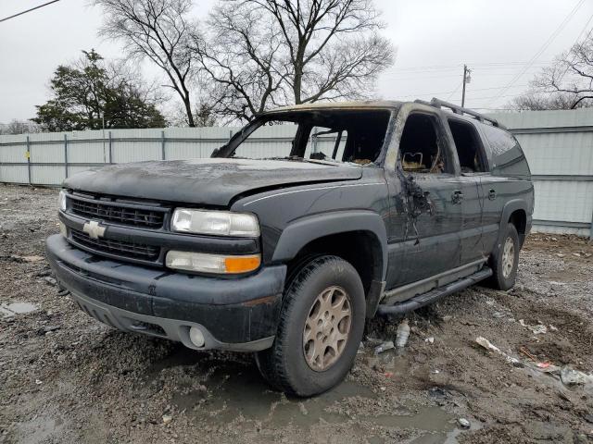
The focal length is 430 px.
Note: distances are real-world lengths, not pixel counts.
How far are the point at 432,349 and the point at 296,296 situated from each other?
1.59 m

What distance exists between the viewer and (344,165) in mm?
2955

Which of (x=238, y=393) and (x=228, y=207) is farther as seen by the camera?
(x=238, y=393)

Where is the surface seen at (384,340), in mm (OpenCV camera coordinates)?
(696, 947, 3402)

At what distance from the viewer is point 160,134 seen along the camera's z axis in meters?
14.9

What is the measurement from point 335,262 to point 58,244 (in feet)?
5.83

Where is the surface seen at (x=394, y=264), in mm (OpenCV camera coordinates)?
(659, 284, 2887)

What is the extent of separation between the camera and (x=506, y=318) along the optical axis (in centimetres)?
408

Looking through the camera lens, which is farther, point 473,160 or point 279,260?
point 473,160

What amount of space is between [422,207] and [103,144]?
1645 centimetres

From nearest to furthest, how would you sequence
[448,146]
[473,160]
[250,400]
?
1. [250,400]
2. [448,146]
3. [473,160]

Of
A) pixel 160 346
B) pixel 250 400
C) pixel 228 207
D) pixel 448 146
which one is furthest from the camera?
pixel 448 146

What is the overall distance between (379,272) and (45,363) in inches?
89.1

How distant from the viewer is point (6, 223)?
26.9 ft

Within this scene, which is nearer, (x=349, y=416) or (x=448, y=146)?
(x=349, y=416)

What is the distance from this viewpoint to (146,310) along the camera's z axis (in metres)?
2.06

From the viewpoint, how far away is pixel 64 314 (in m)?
3.66

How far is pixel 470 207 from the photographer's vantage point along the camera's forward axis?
3.69m

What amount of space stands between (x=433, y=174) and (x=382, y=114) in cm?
62

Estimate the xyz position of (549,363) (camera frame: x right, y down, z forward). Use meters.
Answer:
(1.85, 1.04, 3.13)

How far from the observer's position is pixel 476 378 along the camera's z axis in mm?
2846

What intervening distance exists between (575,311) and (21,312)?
526 centimetres

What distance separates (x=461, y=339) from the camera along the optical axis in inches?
138
